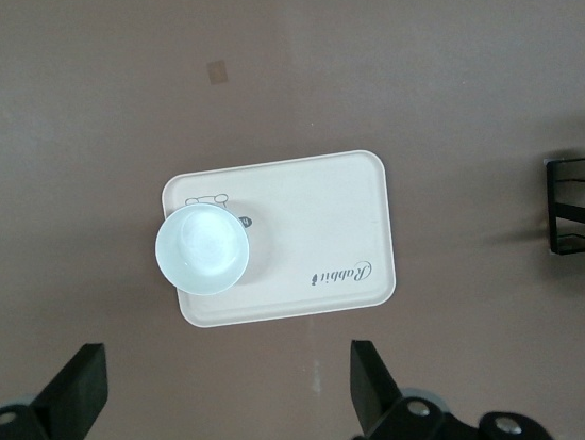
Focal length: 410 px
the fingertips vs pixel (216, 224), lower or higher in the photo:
Lower.
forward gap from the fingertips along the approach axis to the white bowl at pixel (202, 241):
396 millimeters.
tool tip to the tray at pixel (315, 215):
421 millimeters.
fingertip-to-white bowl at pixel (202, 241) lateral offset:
64 millimeters left.
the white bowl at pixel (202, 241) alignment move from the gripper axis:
64 millimeters left and 38 millimeters down.
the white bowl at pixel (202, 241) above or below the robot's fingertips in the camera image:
Above.
